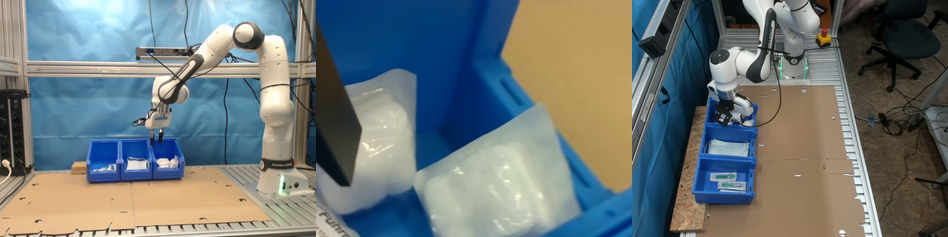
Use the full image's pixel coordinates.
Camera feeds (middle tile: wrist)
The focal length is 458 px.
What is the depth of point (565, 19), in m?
0.370
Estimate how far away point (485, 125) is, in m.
0.273
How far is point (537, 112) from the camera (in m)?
0.237
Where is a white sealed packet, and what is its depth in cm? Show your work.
Position in the image: (493, 197)
Edge pixels: (432, 229), (564, 156)
Span in the image = sqrt((564 - 432)**2 + (229 - 156)**2) = 151 px
Real span ~ 7.7 cm
Depth = focal length * real span / span in the image = 458 * 7.7 / 151 = 23.4 cm
